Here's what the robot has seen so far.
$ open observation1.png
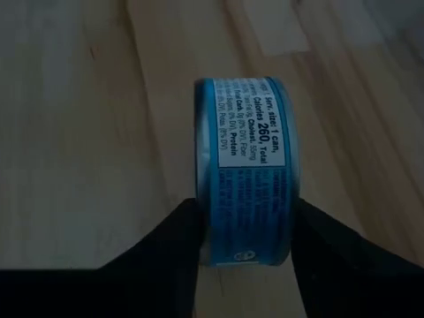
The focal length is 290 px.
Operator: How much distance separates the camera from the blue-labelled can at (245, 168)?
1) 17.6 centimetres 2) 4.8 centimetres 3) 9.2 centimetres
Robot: 3) 9.2 centimetres
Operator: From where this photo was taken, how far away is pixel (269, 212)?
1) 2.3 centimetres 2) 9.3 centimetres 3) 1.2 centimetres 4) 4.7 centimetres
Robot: 2) 9.3 centimetres
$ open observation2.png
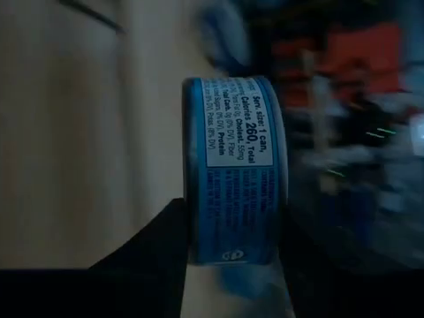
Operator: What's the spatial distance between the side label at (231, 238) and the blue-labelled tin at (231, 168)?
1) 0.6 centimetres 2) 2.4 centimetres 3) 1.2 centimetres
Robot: 2) 2.4 centimetres
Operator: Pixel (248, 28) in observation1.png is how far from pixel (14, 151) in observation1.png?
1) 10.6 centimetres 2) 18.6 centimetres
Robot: 2) 18.6 centimetres
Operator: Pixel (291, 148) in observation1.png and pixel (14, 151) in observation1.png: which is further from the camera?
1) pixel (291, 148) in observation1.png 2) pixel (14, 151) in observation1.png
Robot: 2) pixel (14, 151) in observation1.png
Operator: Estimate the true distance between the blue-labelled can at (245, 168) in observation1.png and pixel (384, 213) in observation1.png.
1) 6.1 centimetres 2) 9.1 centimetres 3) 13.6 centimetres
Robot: 3) 13.6 centimetres
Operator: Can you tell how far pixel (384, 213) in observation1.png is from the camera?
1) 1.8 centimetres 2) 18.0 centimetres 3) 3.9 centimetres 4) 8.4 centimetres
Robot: 2) 18.0 centimetres
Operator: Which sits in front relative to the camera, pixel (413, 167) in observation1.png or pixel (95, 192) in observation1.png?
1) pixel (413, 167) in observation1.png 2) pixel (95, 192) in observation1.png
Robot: 2) pixel (95, 192) in observation1.png
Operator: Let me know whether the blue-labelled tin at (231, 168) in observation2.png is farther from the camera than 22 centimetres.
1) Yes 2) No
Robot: 2) No
